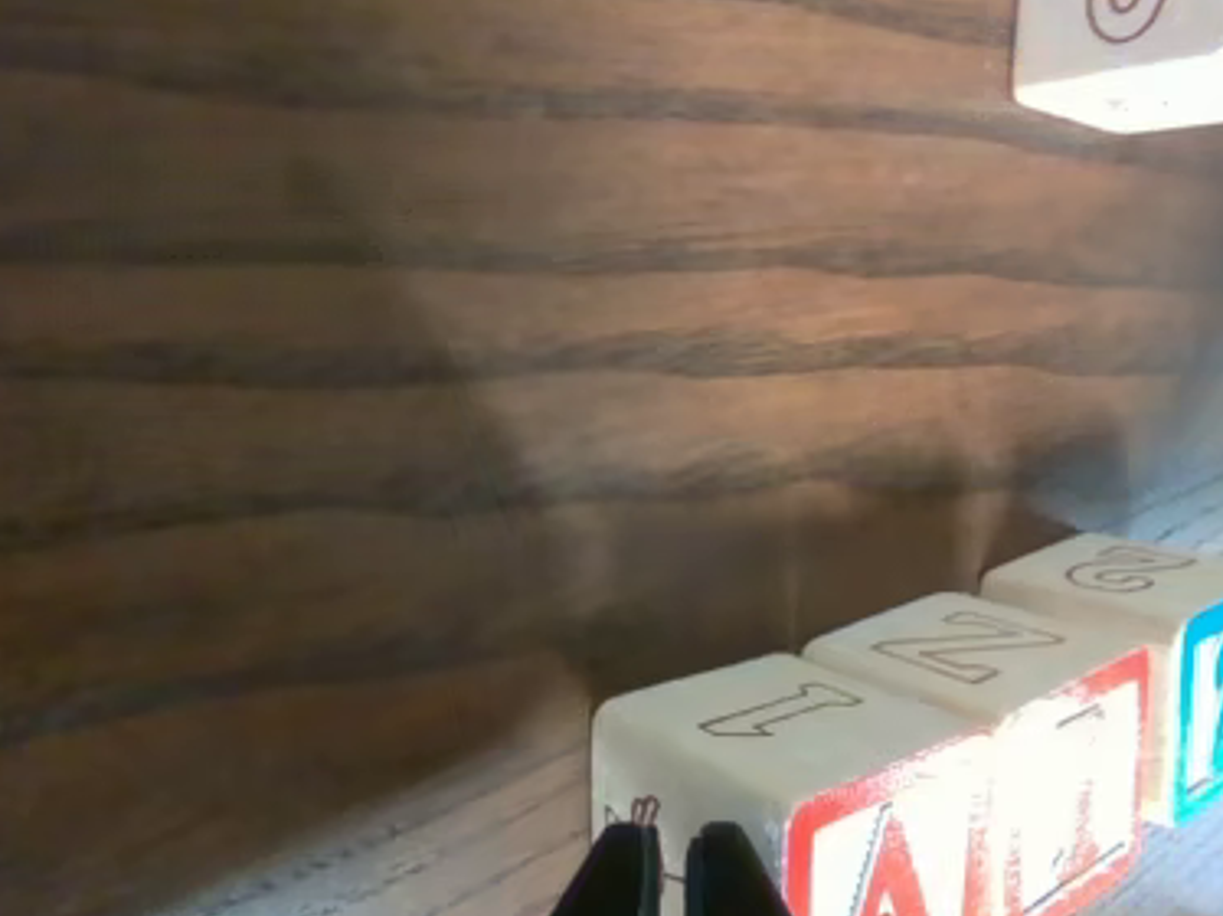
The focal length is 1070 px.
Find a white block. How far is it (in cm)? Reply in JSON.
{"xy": [1038, 678], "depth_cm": 12.0}
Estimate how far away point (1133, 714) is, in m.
0.13
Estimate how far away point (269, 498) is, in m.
0.09
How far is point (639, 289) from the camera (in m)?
0.11
